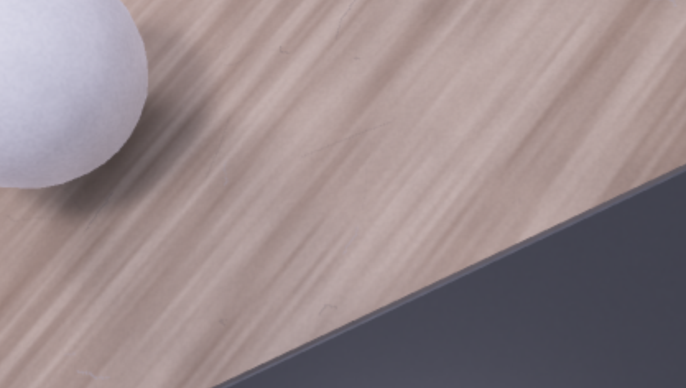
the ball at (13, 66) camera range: 16 cm
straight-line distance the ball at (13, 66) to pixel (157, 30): 5 cm
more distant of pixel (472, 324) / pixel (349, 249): pixel (349, 249)
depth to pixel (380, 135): 17 cm
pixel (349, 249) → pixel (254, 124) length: 3 cm
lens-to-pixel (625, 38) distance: 16 cm
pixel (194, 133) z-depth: 19 cm
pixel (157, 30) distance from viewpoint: 20 cm
